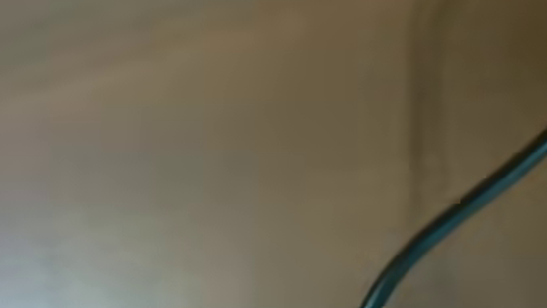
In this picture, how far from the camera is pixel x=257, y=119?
It's 30.4 centimeters away.
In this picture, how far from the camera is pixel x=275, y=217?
It's 28.3 centimeters away.
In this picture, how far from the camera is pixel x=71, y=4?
It's 30.1 centimeters away.
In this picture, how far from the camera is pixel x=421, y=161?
It's 27.3 centimeters away.
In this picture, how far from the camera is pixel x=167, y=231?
It's 29.4 centimeters away.
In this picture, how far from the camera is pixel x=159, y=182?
It's 30.5 centimeters away.
